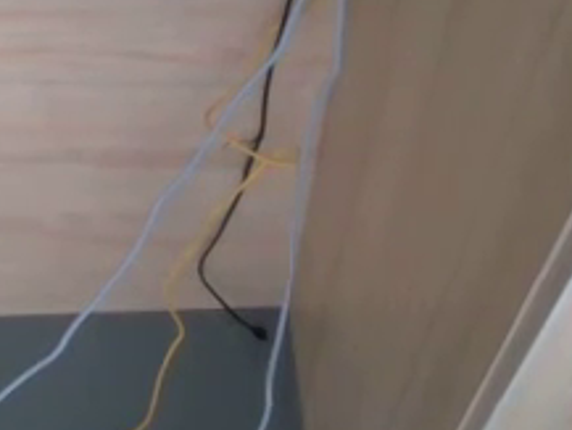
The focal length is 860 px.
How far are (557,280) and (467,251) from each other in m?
0.113

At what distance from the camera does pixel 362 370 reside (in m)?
0.836

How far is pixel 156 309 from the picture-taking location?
47.24 inches

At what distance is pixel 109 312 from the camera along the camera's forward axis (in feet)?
3.907

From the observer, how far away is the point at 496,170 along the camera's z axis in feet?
1.712

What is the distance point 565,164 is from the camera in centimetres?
44.5

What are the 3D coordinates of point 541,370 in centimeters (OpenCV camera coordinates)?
(14.5, 9.0, 51.1)

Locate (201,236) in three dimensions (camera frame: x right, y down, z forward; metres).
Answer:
(-0.109, 0.029, 1.098)

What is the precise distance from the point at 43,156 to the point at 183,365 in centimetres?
34.7

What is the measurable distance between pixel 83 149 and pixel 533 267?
2.004 ft

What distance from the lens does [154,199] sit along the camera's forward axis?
104.1 cm

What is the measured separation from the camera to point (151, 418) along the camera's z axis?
3.641 feet

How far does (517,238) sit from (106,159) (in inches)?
23.33

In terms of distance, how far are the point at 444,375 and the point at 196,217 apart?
1.680 feet

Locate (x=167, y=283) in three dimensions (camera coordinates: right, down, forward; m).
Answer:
(-0.161, 0.094, 1.164)

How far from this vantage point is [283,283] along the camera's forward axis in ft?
3.878

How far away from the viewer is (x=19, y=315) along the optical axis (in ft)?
3.889

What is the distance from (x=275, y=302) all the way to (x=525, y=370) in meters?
0.721
